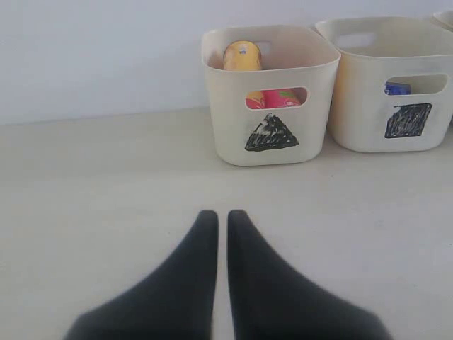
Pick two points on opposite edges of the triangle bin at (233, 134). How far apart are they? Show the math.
Real size ~ 16.1 cm
Opposite edges: (208, 99), (332, 90)
Apparent size = sqrt((332 - 208)**2 + (99 - 90)**2) = 124 px
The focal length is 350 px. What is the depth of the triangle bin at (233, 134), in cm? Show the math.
Depth = focal length * real size / apparent size = 350 * 16.1 / 124 = 45.4 cm
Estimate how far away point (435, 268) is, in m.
0.338
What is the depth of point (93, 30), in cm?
61.6
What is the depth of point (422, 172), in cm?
46.7
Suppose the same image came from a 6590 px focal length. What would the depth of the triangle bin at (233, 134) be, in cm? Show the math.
Depth = focal length * real size / apparent size = 6590 * 16.1 / 124 = 855.6 cm
